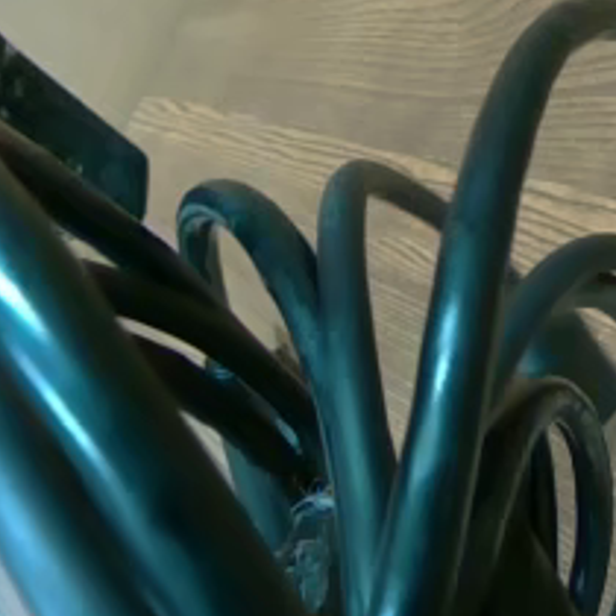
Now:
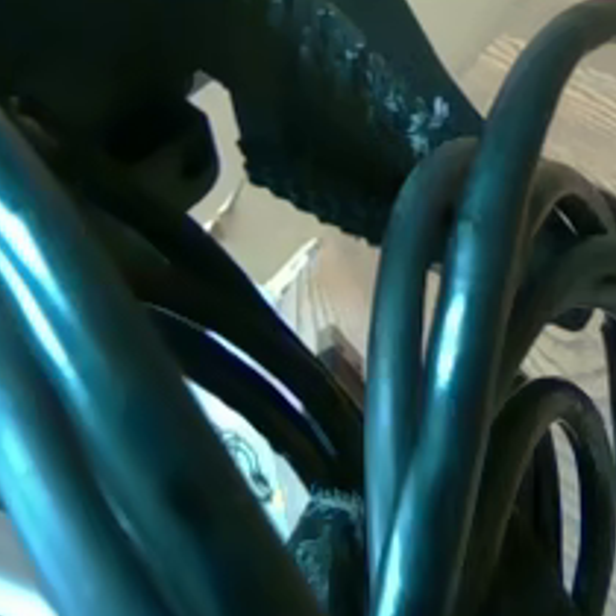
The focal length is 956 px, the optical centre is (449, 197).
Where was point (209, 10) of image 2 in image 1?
moved
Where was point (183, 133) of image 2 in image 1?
moved
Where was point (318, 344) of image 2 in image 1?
hidden
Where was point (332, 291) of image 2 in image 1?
hidden
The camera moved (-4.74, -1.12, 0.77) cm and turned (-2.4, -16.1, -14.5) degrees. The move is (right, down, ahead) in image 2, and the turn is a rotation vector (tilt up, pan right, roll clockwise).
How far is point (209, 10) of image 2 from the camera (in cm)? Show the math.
Match in image 1: it moved, so can't triangulate
Depth ~ 14.3 cm
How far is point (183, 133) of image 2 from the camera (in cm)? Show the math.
Match in image 1: it moved, so can't triangulate
Depth ~ 15.5 cm
